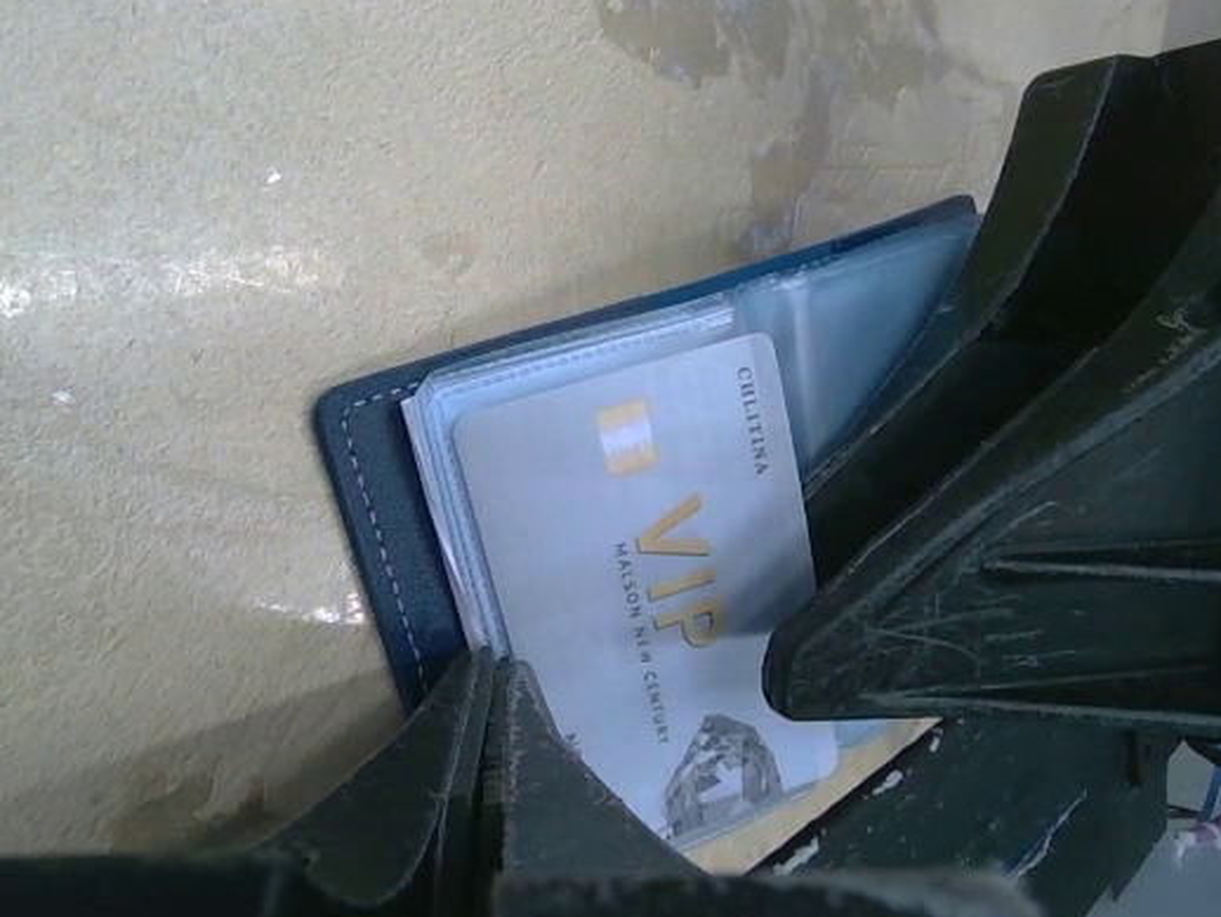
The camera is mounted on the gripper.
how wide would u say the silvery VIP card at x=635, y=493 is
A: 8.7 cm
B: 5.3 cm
B
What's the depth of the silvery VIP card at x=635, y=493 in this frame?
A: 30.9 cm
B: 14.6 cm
B
